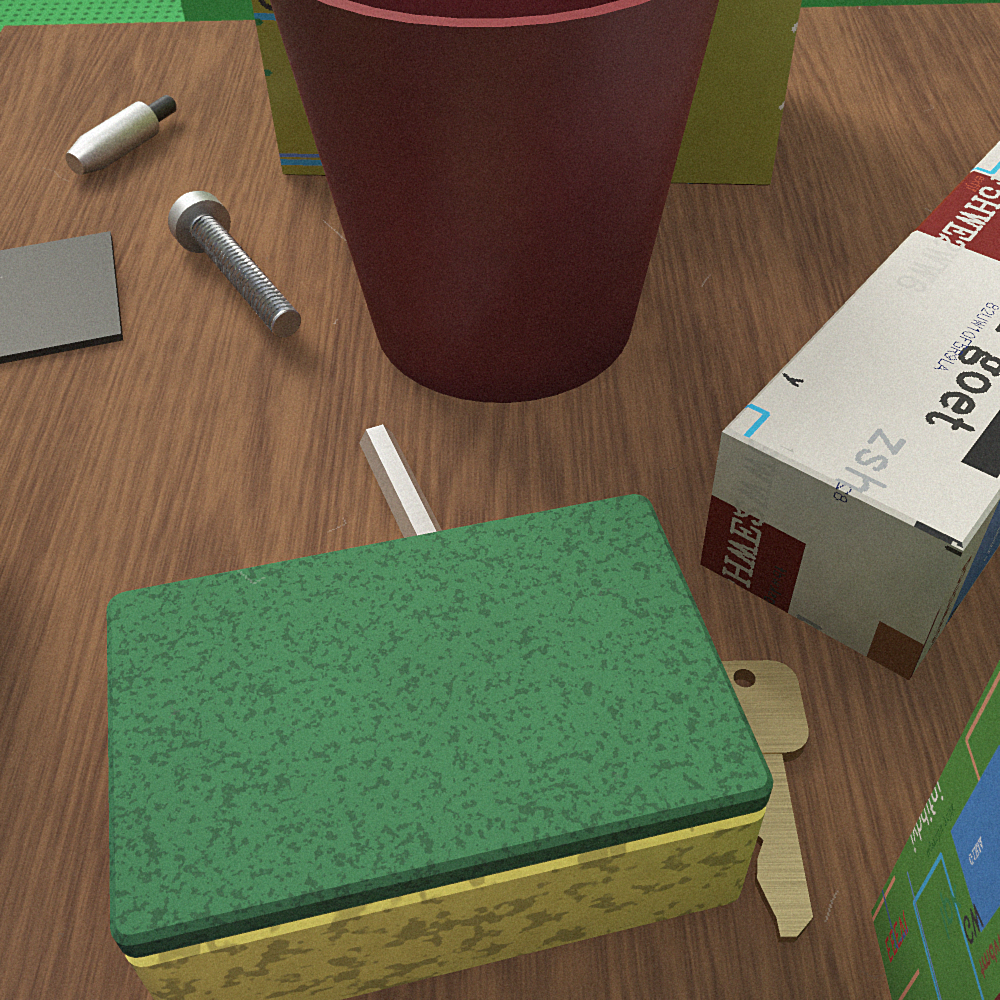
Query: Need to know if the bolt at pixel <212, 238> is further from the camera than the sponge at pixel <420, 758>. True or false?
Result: True
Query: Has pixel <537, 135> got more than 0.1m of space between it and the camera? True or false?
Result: True
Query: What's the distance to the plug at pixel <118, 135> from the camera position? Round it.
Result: The camera is 0.34m from the plug at pixel <118, 135>.
